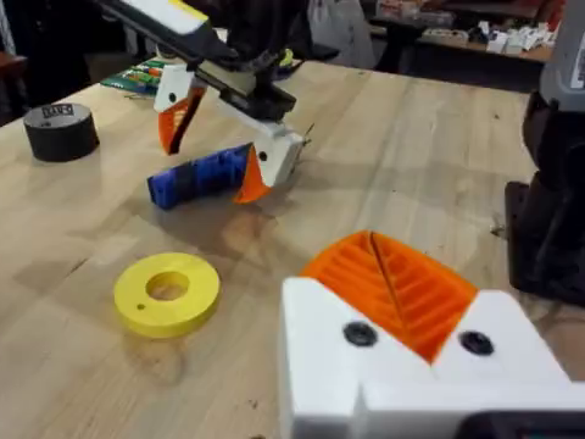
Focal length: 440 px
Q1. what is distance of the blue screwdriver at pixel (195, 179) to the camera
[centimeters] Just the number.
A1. 50.4

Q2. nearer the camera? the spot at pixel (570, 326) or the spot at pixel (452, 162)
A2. spot at pixel (570, 326)

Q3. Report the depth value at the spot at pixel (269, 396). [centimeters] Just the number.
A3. 31.6

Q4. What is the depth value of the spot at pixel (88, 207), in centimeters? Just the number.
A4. 49.2

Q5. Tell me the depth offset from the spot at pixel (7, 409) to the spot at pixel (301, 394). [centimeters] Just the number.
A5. -19.6

